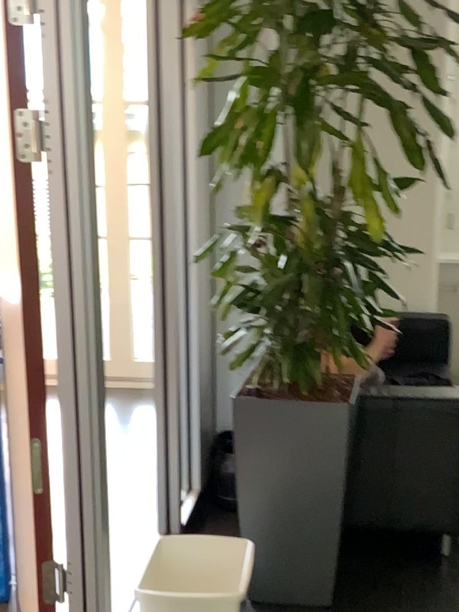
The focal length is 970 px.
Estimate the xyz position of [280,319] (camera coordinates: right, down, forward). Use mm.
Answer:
(160, 43, 3080)

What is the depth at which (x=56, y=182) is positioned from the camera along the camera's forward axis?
2.33 meters

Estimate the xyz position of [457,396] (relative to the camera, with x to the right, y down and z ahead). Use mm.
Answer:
(840, 333, 3522)

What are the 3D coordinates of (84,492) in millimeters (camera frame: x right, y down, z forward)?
(-369, 473, 2458)

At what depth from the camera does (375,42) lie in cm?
299

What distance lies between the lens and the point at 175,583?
2769 mm

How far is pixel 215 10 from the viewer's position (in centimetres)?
290

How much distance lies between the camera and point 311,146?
2.91 meters

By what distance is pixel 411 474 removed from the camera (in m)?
3.53

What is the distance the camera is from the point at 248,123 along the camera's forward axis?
9.64 ft

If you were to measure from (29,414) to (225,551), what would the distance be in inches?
33.4

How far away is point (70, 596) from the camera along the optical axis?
2497 millimetres

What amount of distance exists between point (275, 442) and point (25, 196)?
121 centimetres

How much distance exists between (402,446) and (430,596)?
1.80ft

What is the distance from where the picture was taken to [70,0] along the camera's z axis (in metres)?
2.30
